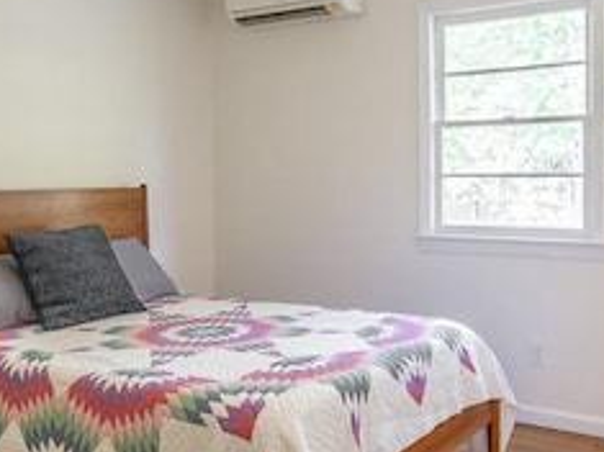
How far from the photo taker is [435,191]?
4.24 m

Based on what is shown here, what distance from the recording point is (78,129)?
419cm

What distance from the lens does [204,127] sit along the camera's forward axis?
16.4 ft

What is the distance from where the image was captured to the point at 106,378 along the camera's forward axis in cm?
250

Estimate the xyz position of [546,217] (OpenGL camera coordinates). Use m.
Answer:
(1.26, 0.05, -3.96)

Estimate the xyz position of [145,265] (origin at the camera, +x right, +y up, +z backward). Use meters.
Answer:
(-0.82, -0.21, -4.04)

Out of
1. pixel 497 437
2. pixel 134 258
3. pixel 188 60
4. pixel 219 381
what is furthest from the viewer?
pixel 188 60

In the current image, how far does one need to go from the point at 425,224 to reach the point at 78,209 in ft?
6.14

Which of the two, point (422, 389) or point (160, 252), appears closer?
point (422, 389)

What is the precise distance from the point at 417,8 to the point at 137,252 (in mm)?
2008

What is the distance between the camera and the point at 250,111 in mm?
4855

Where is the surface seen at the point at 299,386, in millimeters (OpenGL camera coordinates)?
(-7, -482, -2318)

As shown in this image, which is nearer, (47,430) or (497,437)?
(47,430)

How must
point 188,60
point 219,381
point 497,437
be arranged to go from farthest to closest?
point 188,60 > point 497,437 > point 219,381

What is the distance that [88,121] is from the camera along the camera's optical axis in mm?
4245

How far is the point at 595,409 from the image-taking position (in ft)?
12.4

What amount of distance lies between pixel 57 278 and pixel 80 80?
1296 millimetres

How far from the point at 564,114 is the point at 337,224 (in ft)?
4.65

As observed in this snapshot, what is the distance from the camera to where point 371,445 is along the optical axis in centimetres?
245

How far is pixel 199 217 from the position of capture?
499cm

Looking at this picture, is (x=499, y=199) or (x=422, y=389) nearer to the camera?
(x=422, y=389)

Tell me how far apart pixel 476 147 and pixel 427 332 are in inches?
56.5

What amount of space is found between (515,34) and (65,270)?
2545 mm
